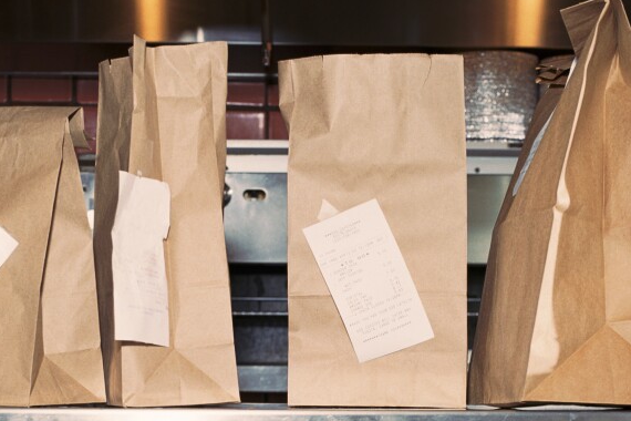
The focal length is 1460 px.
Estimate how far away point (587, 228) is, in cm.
125.4
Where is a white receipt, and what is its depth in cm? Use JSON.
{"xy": [141, 259], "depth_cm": 127.2}
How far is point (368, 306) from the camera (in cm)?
127.6
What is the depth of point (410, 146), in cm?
128.2
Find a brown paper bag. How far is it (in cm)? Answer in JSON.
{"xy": [596, 244], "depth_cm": 125.4}
